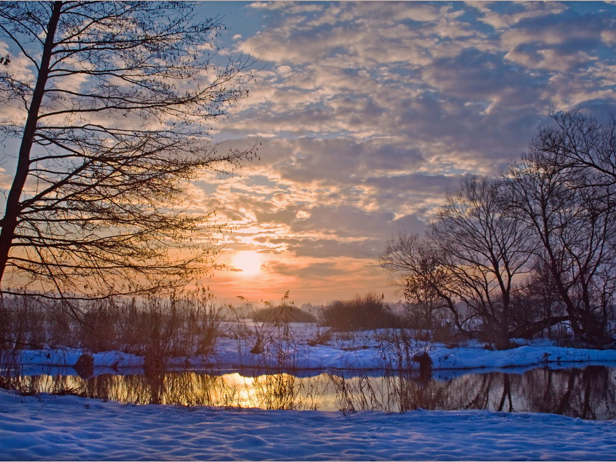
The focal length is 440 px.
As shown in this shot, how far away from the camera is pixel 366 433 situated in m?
5.59

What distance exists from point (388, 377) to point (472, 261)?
2077 centimetres

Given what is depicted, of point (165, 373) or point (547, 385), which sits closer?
point (165, 373)

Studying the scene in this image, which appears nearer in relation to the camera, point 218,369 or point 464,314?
point 218,369

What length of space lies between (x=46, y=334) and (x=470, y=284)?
22827 mm

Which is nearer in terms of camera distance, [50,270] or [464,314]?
[50,270]

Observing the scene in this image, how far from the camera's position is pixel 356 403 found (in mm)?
8649

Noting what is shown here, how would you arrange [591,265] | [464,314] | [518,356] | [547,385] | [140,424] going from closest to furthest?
[140,424] < [547,385] < [518,356] < [591,265] < [464,314]

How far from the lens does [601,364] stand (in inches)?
736

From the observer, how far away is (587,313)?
81.3ft

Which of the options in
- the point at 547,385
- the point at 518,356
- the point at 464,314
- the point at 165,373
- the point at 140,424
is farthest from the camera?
the point at 464,314

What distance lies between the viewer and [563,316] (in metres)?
25.9

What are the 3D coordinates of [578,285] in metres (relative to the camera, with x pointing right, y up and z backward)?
(16.03, -3.24, -26.88)

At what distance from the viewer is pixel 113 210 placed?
636 cm

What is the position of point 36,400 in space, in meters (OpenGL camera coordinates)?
(-4.00, -2.50, -6.44)

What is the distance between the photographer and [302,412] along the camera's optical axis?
6907mm

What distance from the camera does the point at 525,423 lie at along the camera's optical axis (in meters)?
6.48

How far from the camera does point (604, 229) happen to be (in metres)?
23.8

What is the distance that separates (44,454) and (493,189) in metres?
26.8

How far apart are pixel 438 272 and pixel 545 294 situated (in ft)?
20.0

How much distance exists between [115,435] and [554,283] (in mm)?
26972

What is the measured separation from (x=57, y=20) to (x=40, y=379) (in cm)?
929

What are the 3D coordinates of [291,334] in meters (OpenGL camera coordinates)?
(-0.39, -2.39, -10.31)
